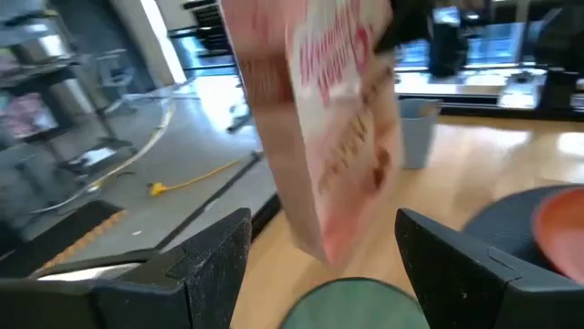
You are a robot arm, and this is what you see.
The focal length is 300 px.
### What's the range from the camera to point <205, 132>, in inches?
Maybe 123.2 inches.

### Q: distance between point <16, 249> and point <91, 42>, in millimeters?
Approximately 2933 millimeters.

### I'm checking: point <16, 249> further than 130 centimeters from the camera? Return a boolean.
true

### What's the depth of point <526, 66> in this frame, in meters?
The camera is 0.706 meters from point <526, 66>.

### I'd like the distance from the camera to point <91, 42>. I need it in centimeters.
Its depth is about 383.3 centimeters.

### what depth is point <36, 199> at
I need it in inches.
Point <36, 199> sits about 94.4 inches away.

